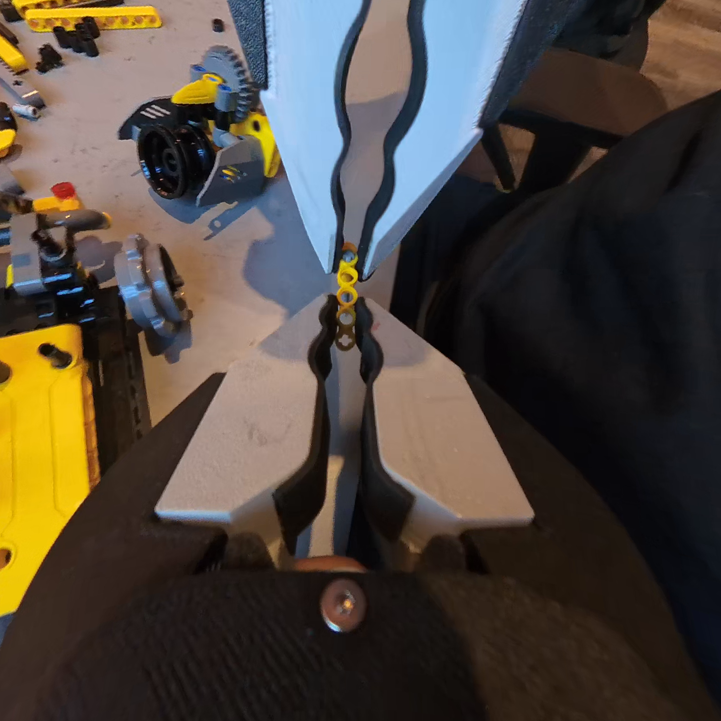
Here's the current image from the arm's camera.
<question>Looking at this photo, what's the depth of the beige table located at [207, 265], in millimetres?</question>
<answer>174 millimetres</answer>
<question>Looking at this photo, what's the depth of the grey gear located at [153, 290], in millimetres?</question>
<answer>130 millimetres</answer>
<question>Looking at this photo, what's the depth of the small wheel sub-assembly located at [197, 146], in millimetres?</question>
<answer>163 millimetres</answer>
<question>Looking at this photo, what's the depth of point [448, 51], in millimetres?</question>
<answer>93 millimetres</answer>
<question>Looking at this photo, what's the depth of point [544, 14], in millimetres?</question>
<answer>88 millimetres</answer>
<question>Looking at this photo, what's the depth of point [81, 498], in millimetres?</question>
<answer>100 millimetres</answer>
